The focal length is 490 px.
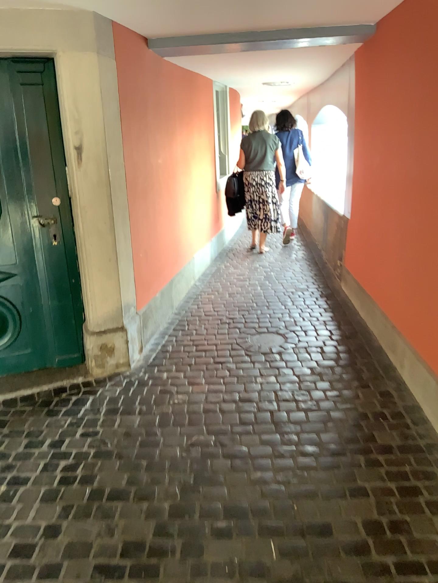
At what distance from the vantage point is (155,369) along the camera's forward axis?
3.16m

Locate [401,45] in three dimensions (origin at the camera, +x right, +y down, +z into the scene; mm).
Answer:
(1023, -1339, 2719)

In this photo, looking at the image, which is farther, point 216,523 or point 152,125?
point 152,125

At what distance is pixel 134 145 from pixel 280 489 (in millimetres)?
2178

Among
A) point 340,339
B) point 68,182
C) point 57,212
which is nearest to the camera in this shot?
point 68,182

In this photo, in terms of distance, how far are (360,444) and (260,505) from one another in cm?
62

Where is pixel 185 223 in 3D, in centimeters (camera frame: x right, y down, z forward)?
(-30, -56, 443)

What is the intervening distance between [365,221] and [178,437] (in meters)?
2.22

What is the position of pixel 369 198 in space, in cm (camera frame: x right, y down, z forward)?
(111, -64, 356)

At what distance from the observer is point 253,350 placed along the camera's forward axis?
10.9 ft

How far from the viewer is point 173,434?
8.07ft

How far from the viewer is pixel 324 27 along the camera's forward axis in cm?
309

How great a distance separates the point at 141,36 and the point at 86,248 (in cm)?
142

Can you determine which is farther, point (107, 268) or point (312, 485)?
point (107, 268)

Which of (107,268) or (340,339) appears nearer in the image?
(107,268)

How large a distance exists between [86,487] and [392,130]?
258cm

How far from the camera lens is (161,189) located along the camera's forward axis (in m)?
3.71

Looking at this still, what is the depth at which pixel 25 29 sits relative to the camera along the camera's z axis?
2.45 meters

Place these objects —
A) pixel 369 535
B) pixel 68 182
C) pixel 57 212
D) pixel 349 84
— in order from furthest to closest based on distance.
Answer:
pixel 349 84, pixel 57 212, pixel 68 182, pixel 369 535

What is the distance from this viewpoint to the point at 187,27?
3.03m

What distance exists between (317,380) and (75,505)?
151 cm

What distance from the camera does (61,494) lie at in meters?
2.09

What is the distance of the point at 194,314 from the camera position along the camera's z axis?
13.2 feet
